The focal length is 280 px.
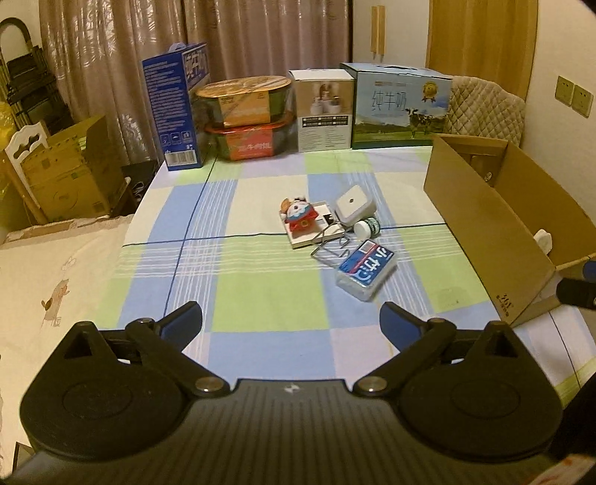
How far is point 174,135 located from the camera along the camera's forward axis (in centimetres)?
55.1

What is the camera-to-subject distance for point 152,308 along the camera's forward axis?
0.349 m

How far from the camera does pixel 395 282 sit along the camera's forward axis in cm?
37.1

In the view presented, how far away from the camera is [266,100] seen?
0.516 metres

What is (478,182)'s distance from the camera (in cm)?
33.4

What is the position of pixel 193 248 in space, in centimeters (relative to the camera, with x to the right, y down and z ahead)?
(-16.0, 1.9, 43.5)

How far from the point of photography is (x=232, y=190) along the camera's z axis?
0.543 meters

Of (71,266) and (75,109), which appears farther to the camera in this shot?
(75,109)

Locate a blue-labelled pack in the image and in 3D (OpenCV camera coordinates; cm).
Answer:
(366, 269), at (9.8, 4.2, 35.2)

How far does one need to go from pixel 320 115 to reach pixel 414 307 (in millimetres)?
454

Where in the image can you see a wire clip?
(330, 244)

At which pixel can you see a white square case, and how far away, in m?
[352,205], 0.437 m

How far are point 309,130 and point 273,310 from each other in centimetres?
43.1

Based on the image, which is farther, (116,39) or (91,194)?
(116,39)

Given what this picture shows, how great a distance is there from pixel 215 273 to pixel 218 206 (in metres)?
0.160

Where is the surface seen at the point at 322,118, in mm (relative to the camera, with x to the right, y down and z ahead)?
(71, -268, 589)

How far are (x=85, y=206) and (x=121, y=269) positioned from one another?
2.831 ft

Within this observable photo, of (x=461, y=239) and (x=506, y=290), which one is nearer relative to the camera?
(x=506, y=290)

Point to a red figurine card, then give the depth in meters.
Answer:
[303, 220], 0.424 meters

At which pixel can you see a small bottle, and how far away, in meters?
(367, 227), 0.418 meters

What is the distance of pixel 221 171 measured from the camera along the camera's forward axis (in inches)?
23.57

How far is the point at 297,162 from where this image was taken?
612 mm
